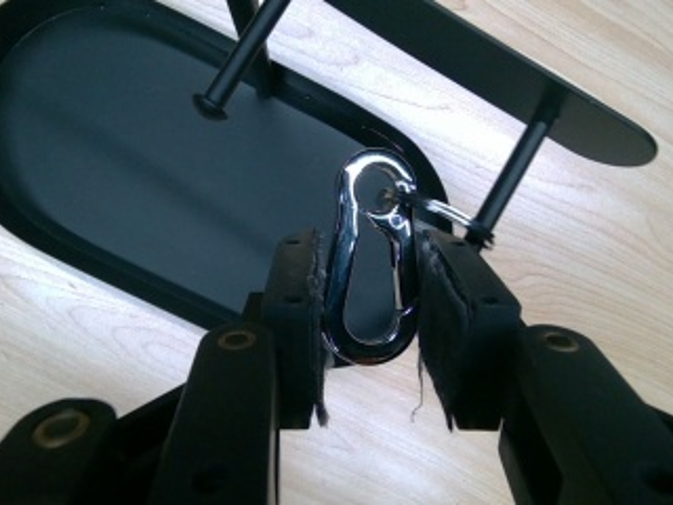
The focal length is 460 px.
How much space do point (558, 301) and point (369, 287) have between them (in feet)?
0.426

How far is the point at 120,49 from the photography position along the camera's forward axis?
0.899ft

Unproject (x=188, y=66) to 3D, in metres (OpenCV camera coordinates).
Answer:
(-0.091, -0.114, 0.278)

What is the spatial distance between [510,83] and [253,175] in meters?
0.207

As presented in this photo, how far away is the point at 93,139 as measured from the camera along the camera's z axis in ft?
0.914

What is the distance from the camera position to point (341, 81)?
0.944 ft

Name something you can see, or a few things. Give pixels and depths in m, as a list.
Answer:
- shiny metal clip (366, 274): 0.296 m

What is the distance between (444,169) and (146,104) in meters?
0.191

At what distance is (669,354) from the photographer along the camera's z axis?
319 mm

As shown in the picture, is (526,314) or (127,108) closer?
(127,108)

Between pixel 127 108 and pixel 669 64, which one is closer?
pixel 127 108

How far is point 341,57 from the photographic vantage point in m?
0.287

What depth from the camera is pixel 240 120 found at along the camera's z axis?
0.283 meters

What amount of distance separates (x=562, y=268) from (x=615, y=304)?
46 mm

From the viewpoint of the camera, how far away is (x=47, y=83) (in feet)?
0.897

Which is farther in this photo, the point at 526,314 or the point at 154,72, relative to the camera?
the point at 526,314

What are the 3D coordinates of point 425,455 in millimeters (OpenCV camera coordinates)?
(61, 138, 310)

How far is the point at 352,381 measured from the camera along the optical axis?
0.302 meters
